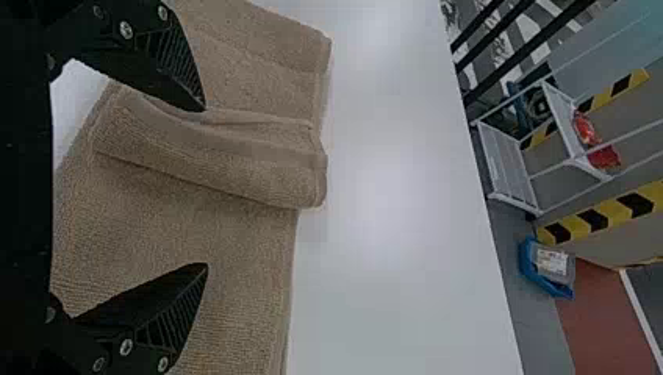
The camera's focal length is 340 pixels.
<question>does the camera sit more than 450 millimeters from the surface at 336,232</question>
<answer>No</answer>
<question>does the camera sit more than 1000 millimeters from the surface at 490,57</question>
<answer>Yes</answer>
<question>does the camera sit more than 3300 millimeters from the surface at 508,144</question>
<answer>No</answer>
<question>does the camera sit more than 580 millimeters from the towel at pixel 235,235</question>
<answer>No</answer>
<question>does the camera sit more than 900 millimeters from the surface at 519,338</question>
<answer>Yes</answer>
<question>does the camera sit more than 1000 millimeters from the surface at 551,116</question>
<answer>Yes</answer>
